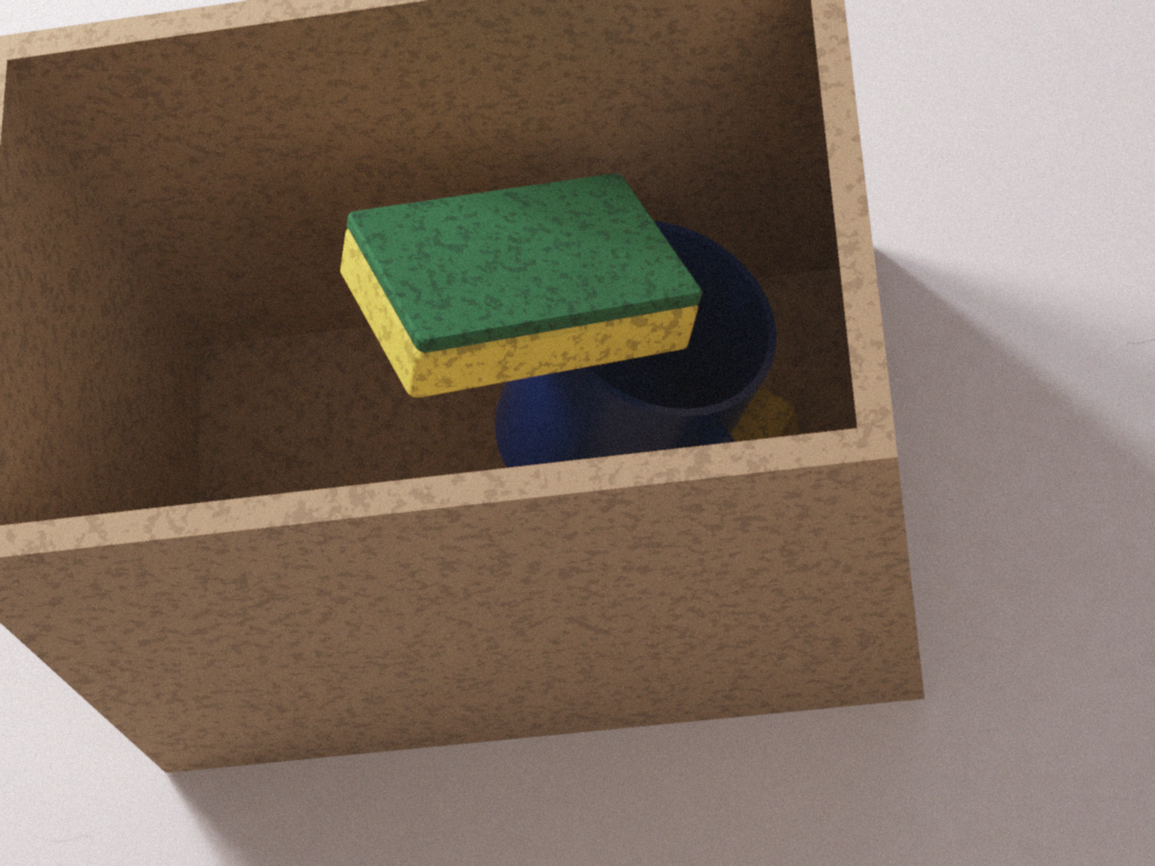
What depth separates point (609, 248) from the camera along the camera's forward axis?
0.784 m

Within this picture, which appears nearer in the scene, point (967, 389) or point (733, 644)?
point (733, 644)

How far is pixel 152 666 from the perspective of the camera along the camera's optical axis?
81.4cm

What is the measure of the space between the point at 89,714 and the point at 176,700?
0.345ft

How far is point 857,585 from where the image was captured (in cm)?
77.6

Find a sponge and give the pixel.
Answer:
[517, 283]

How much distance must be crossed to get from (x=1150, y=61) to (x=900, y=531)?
342 millimetres

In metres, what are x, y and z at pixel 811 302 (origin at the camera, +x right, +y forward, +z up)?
(0.097, 0.959, 0.054)

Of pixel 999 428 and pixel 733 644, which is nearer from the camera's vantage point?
pixel 733 644

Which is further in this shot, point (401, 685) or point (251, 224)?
point (251, 224)

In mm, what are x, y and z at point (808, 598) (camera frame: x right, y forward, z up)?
(78, 785, -56)

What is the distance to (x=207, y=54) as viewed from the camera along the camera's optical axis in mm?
810

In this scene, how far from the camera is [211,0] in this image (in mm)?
1085

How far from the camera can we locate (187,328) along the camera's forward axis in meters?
0.982

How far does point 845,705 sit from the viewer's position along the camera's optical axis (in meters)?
0.885

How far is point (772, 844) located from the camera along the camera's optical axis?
0.867 meters

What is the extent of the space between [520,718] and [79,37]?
0.978 feet

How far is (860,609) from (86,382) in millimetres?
293
